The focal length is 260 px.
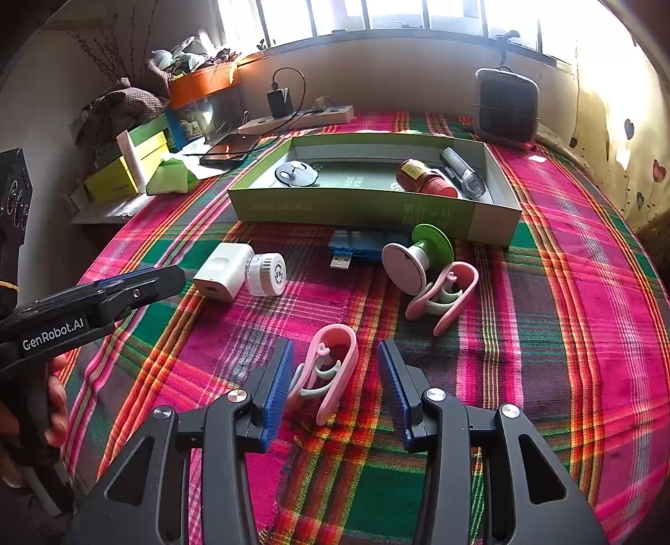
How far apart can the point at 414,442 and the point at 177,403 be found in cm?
13.3

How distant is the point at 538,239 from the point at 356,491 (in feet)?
0.73

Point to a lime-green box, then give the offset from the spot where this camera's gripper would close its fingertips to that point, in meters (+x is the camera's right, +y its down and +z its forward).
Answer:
(356, 206), offset (0.016, -0.092, 0.054)

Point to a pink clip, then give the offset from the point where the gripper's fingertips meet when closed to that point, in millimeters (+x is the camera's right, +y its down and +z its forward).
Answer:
[331, 369], offset (-2, 4, -15)

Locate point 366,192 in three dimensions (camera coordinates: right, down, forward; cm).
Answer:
(2.3, -6.2, 17.1)

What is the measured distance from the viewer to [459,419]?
63 mm

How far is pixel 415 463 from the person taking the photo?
89 millimetres

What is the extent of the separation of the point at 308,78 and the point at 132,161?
1.534ft

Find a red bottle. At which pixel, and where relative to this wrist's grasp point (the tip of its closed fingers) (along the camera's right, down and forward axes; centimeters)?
(423, 180), offset (7.1, -11.7, 5.8)

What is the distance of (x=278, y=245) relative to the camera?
0.660 feet

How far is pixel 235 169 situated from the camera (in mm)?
345

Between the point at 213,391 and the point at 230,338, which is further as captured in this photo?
the point at 230,338

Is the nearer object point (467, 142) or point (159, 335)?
point (159, 335)

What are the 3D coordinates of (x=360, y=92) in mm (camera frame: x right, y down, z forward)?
(67, -460, 503)

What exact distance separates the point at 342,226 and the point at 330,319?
8.6 cm

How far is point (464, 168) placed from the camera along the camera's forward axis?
0.20 m

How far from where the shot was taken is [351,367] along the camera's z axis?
4.53 inches

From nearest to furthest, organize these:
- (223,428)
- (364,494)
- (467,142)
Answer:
(223,428) → (364,494) → (467,142)

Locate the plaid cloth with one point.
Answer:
(565,294)

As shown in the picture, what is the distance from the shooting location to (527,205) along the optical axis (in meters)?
0.20

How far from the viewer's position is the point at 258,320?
0.506 feet
